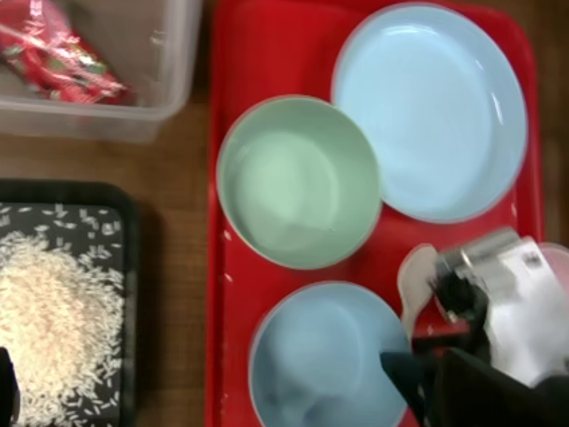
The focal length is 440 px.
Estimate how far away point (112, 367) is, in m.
0.304
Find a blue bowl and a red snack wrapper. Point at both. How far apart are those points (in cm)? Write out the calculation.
Blue bowl: at (328, 402), depth ≈ 32.8 cm
Red snack wrapper: at (20, 22), depth ≈ 27.8 cm
Gap in the image plane ≈ 33.8 cm
Depth gap = 32.8 - 27.8 = 5.0 cm
Total distance = sqrt(gap in the image plane^2 + depth gap^2) = sqrt(33.8^2 + 5.0^2) = 34.2 cm
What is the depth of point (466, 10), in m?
0.386
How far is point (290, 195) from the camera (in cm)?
34.3
